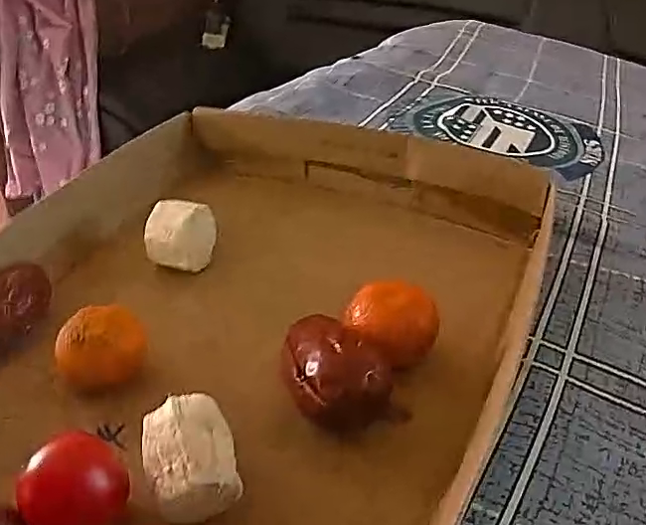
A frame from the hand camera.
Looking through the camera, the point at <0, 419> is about 19 cm away.
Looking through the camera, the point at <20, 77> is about 127 cm away.
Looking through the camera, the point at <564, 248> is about 29 cm away.
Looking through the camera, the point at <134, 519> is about 16 cm away.
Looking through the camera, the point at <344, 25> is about 147 cm away.
